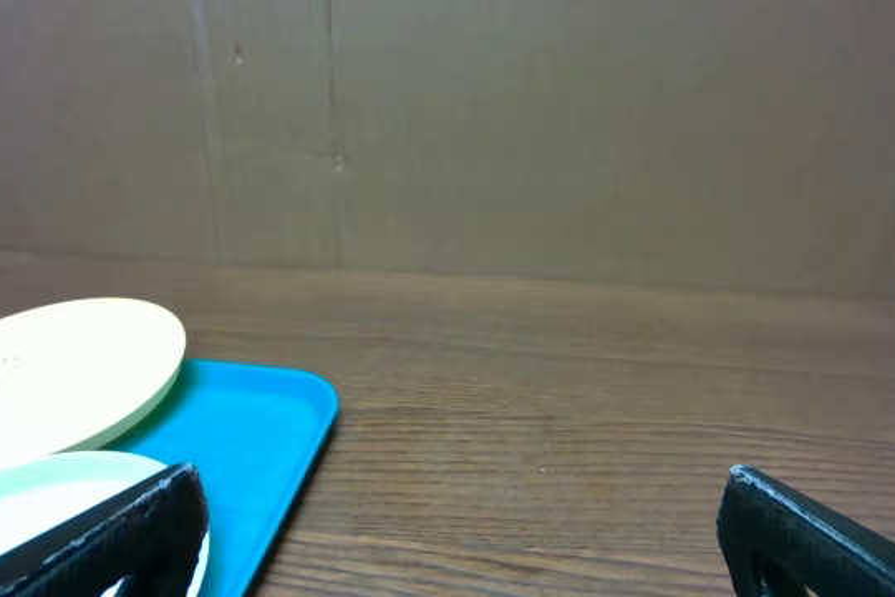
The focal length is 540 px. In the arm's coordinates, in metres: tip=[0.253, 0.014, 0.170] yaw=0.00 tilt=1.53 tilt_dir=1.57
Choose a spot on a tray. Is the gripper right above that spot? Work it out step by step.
Tray: pixel (241, 422)
Where the gripper would land: below the image
Gap right in the image ≈ -0.150 m
Gap up in the image ≈ 0.226 m
Image right, in the arm's axes = (cos(yaw), sin(yaw)) = (cos(0.00), sin(0.00)) = (1.000, 0.000)
Image up, in the arm's axes = (-sin(yaw), cos(yaw)) = (0.000, 1.000)
Move = gap right · image right + gap up · image up = -0.150 · (1.000, 0.000) + 0.226 · (0.000, 1.000) = (-0.150, 0.226) m
Target = tip + move = (0.253, 0.014) + (-0.150, 0.226) = (0.103, 0.240) m
Length of the move = √((-0.150)² + 0.226²) = 0.271 m
Lined up (within 0.02 m)? 0.271 ≥ 0.02, so no
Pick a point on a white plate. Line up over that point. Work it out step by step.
White plate: pixel (53, 378)
Where the gripper would land: below the image
Gap right in the image ≈ -0.304 m
Gap up in the image ≈ 0.259 m
Image right, in the arm's axes = (cos(yaw), sin(yaw)) = (cos(0.00), sin(0.00)) = (1.000, 0.000)
Image up, in the arm's axes = (-sin(yaw), cos(yaw)) = (0.000, 1.000)
Move = gap right · image right + gap up · image up = -0.304 · (1.000, 0.000) + 0.259 · (0.000, 1.000) = (-0.304, 0.259) m
Target = tip + move = (0.253, 0.014) + (-0.304, 0.259) = (-0.051, 0.273) m
Length of the move = √((-0.304)² + 0.259²) = 0.399 m
Lined up to begin with (within 0.02 m)? 0.399 ≥ 0.02, so no
